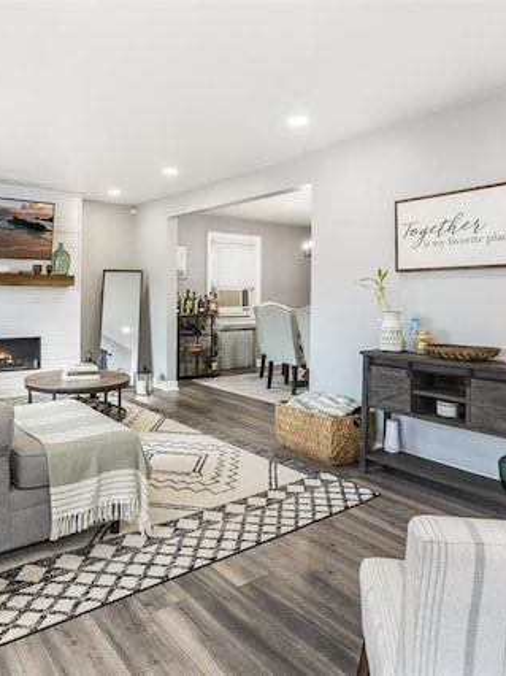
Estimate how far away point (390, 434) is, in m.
3.639
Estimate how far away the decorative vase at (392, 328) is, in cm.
346.1
